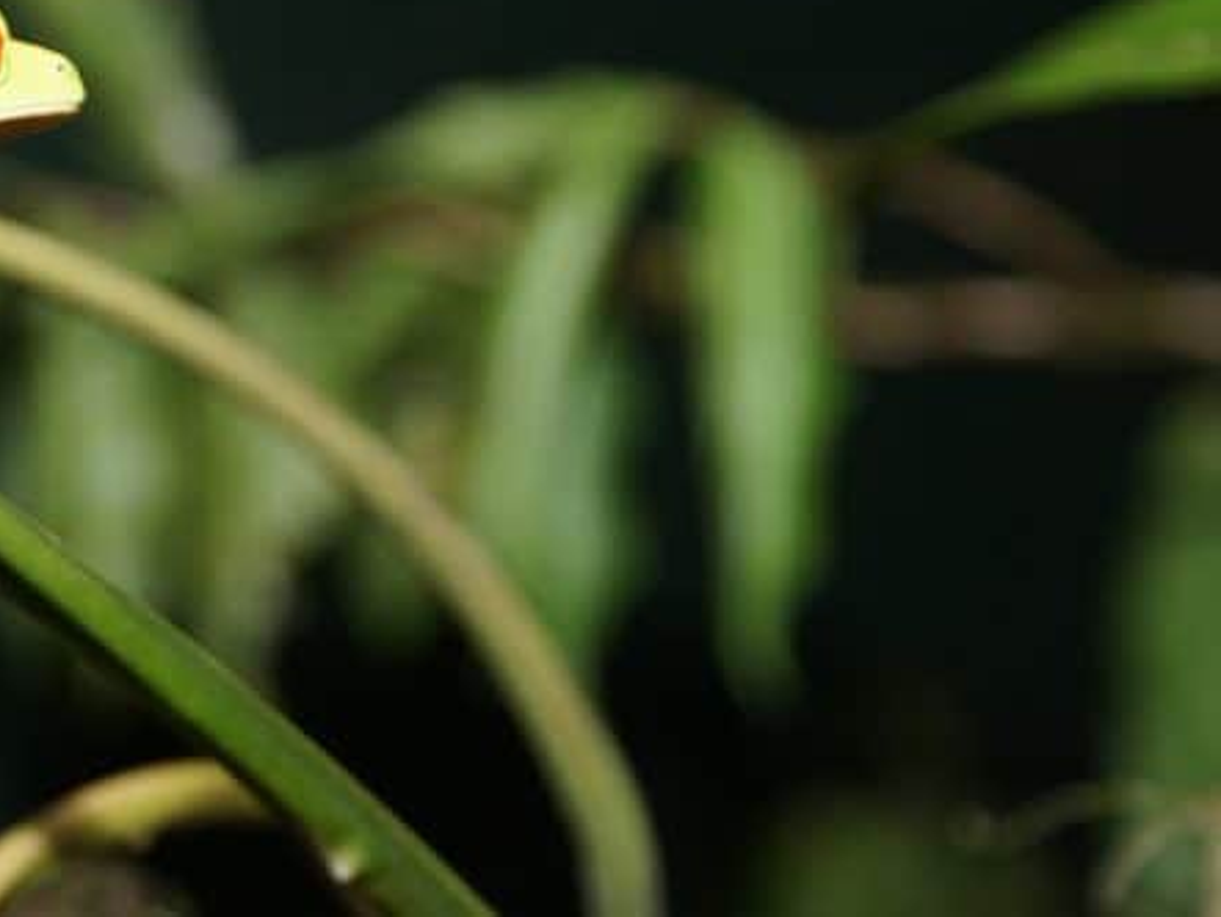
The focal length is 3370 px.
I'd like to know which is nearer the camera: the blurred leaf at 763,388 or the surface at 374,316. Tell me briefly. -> The blurred leaf at 763,388 is the nearer one.
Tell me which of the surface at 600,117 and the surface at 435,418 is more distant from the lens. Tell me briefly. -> The surface at 435,418 is deeper.
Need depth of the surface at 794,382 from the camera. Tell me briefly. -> About 43.5 centimeters from the camera.
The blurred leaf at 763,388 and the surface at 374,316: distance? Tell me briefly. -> 10.5 centimeters or so.
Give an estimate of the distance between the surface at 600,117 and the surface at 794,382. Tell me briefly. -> I get 5.6 centimeters.
